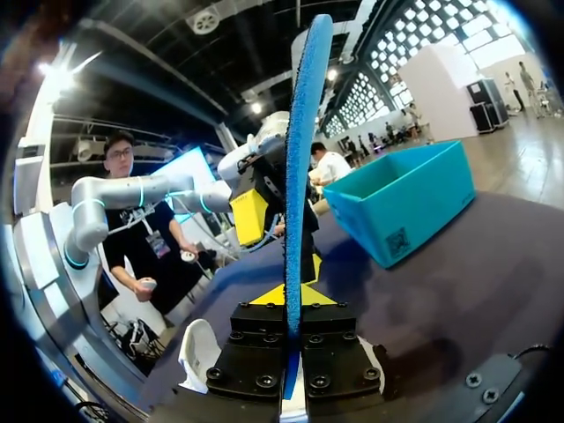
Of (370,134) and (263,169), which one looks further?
(370,134)

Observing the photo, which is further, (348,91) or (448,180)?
(348,91)

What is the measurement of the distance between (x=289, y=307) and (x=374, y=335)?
193 mm

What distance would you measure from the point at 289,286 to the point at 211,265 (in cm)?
392.5

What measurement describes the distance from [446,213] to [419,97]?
20.840 feet

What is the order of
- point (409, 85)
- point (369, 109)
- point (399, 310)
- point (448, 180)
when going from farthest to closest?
point (369, 109) → point (409, 85) → point (448, 180) → point (399, 310)

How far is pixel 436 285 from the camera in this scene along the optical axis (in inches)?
7.75

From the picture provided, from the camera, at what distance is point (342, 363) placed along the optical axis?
51mm

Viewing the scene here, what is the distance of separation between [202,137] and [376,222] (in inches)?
288.50

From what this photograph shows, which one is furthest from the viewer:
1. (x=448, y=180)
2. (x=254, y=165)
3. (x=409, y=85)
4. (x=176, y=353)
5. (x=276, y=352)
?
(x=409, y=85)

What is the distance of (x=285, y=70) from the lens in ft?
16.459

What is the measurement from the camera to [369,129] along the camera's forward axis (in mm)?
6592

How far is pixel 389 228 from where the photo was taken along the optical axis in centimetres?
28.2

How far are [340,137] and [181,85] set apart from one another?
6253 millimetres

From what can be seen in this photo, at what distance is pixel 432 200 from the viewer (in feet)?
0.904

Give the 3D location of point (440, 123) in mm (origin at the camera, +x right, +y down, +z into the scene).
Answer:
(4338, -2771, 3729)

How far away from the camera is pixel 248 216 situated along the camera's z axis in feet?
0.446

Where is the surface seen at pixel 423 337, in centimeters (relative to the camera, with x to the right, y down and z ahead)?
(15.0, 14.1, 14.2)

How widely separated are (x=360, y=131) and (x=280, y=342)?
8.023 metres

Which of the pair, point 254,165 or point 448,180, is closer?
point 254,165

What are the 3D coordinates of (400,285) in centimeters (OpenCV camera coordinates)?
(16.8, 10.9, 24.7)

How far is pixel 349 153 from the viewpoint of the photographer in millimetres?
7032

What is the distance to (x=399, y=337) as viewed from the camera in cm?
16.5
